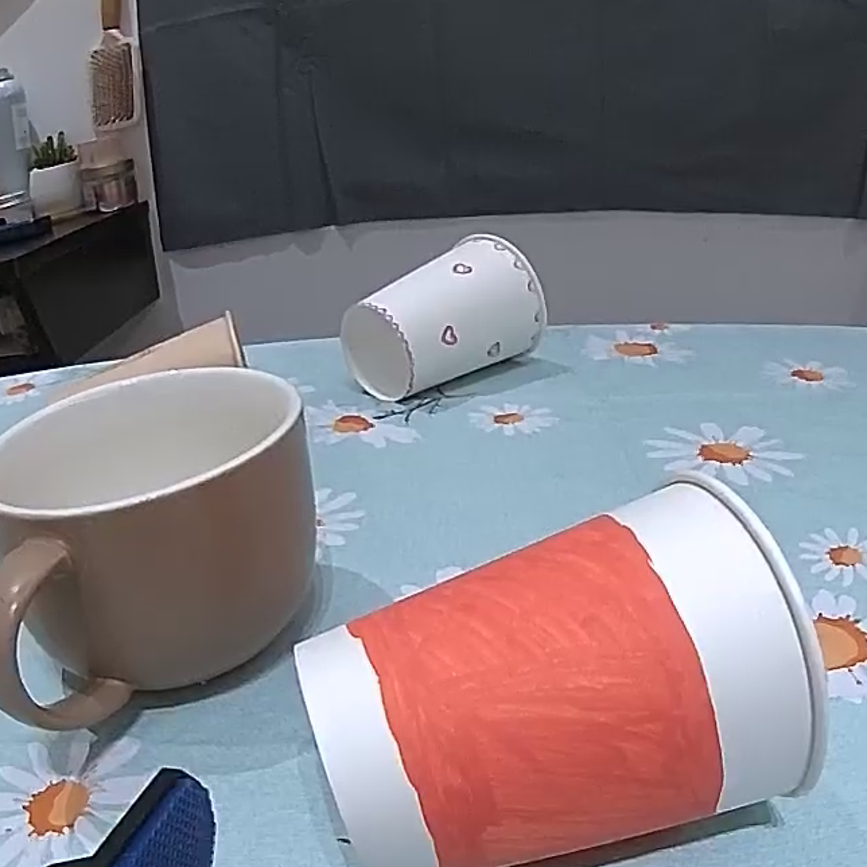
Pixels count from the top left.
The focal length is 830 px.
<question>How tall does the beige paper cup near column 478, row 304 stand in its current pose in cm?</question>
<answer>Approximately 6.1 cm</answer>
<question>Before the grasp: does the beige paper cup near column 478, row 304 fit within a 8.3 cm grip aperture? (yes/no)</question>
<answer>Yes</answer>
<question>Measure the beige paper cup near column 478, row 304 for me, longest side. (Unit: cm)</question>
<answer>Approximately 10.9 cm</answer>
